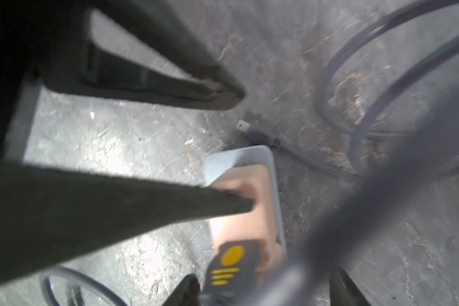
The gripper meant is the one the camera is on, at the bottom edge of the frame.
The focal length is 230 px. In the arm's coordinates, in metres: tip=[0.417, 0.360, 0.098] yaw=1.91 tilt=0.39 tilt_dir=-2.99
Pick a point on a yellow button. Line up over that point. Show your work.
Yellow button: pixel (234, 253)
Spot straight below the gripper: (253, 225)
Offset right in the image ~ -0.011 m
Offset up in the image ~ 0.017 m (measured parallel to the ground, though from here the point appears below the landing spot)
Image right, in the arm's axes = (cos(yaw), sin(yaw)) = (cos(1.91), sin(1.91)) = (-0.333, 0.943)
Image up, in the arm's axes = (-sin(yaw), cos(yaw)) = (-0.943, -0.333)
Move = offset right * image right + offset up * image up = -0.011 * (-0.333, 0.943) + 0.017 * (-0.943, -0.333) = (-0.012, -0.016) m
Target = tip + move = (0.417, 0.360) + (-0.012, -0.016) = (0.405, 0.344) m
Distance to move = sqrt((-0.012)**2 + (-0.016)**2) = 0.02000 m
Lined up to begin with (within 0.02 m)? 0.02000 >= 0.02, so no
